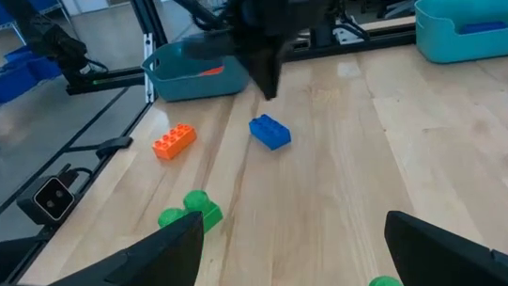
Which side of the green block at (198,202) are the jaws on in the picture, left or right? Right.
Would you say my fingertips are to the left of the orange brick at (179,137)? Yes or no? No.
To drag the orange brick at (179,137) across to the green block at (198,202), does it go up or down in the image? Down.
